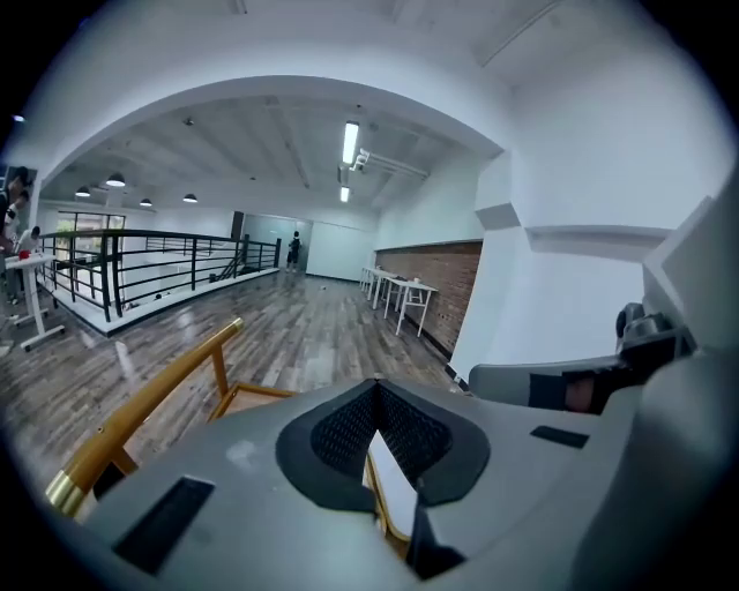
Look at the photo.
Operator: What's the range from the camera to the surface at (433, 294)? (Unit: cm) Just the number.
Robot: 252.7
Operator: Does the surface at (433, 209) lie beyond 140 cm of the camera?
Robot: yes
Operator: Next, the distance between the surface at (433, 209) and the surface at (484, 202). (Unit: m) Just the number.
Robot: 1.408
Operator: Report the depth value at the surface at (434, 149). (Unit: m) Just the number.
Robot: 2.320
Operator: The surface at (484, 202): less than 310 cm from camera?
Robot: yes
